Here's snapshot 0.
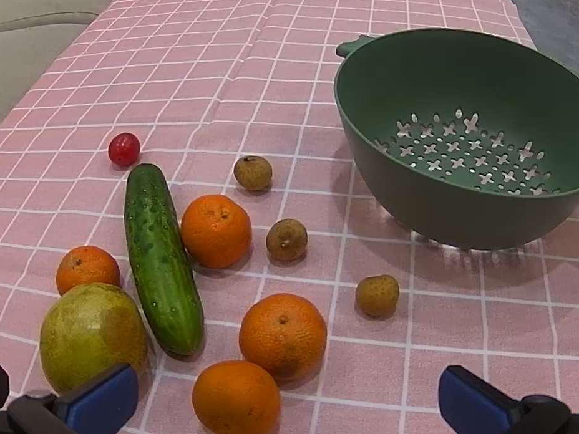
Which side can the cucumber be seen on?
left
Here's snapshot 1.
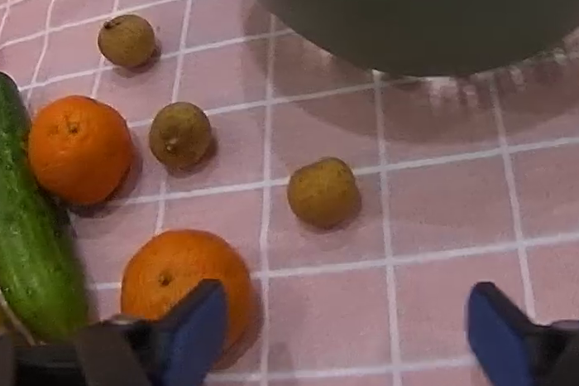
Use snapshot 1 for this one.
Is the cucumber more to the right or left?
left
